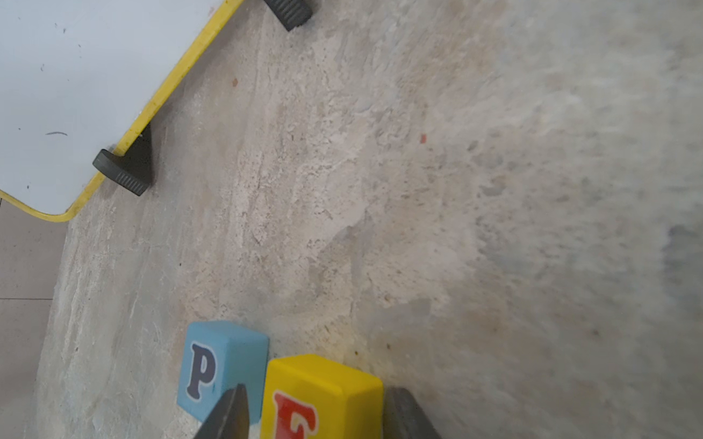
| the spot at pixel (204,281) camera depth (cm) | 17.4 |
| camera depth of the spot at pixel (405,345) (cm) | 10.8 |
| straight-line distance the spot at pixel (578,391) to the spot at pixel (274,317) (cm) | 9.7 |
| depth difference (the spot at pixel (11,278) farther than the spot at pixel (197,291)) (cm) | 16.9 |
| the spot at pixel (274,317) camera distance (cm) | 14.1 |
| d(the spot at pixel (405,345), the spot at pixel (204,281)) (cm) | 11.1 |
